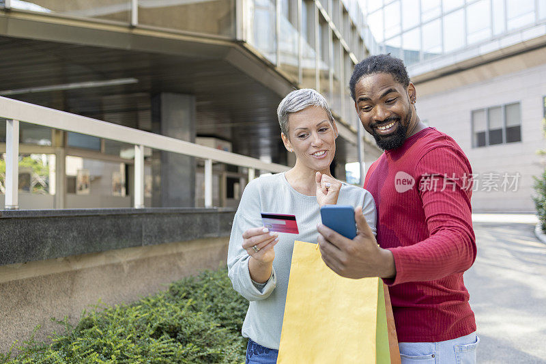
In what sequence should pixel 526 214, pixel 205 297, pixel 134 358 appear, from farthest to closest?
pixel 526 214 → pixel 205 297 → pixel 134 358

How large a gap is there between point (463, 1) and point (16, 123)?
120ft

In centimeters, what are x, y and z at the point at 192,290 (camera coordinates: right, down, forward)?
(-93, 125, 535)

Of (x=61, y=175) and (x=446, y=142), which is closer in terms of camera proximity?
(x=446, y=142)

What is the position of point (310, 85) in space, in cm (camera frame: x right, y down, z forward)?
(114, -293, 1399)

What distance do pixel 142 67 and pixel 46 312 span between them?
640 centimetres

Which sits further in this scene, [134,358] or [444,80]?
[444,80]

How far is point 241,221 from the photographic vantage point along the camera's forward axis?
1948 mm

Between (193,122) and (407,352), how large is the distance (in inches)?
391

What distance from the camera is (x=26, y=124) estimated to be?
12.6 ft

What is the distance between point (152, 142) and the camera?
568 centimetres

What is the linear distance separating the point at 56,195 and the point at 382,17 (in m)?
40.6

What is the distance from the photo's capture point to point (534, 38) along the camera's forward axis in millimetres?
29234

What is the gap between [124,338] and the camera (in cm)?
378

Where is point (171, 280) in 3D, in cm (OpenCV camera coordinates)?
(-126, 122, 574)

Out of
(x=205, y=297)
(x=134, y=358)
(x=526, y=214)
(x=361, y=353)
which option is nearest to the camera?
(x=361, y=353)

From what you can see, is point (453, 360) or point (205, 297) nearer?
point (453, 360)

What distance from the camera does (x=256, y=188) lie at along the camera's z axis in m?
2.00

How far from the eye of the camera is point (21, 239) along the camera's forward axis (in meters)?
3.43

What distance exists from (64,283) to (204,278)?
2.08m

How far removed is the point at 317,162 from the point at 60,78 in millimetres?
9091

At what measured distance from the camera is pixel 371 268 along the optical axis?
1.19 metres

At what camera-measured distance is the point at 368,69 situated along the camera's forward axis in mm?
1844
